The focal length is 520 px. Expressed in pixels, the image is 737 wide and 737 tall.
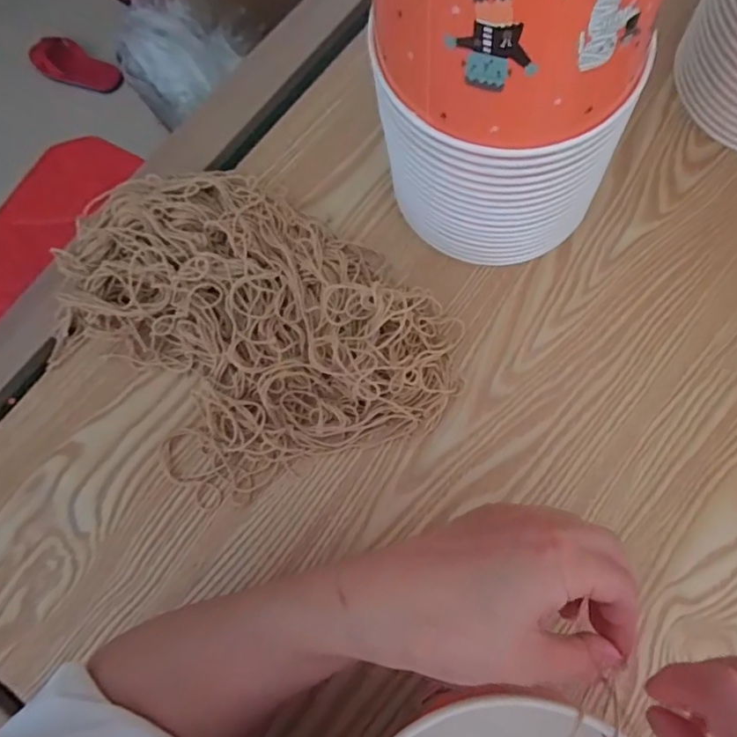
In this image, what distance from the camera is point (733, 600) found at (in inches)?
12.40

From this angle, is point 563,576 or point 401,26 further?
point 401,26

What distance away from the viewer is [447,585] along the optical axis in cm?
18.8

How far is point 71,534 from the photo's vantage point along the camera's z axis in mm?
405

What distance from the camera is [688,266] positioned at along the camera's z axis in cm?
37.5

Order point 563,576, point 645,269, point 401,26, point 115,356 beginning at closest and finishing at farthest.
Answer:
point 563,576 → point 401,26 → point 645,269 → point 115,356

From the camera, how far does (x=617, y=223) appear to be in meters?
0.396

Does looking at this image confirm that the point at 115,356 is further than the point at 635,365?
Yes

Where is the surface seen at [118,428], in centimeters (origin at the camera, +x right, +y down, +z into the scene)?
(-18.1, 4.6, 42.0)

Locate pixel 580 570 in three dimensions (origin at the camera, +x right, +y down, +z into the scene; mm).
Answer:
(83, 79, 188)

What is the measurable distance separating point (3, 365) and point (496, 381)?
38.5 centimetres

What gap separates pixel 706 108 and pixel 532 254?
0.197 metres

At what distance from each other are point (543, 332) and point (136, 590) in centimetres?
34.7

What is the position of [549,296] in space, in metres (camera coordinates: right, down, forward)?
(0.144, -0.056, 0.391)

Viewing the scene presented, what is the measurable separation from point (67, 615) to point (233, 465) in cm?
15.1

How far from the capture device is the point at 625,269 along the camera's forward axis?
0.385m

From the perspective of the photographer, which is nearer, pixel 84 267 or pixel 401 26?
pixel 401 26

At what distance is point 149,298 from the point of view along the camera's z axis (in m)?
0.407

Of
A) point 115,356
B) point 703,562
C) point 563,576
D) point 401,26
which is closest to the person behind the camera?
point 563,576

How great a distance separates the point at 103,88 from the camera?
1518mm

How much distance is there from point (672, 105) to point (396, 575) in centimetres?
44.9

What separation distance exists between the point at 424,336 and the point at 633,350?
0.159 m

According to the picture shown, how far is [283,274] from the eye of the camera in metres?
0.390
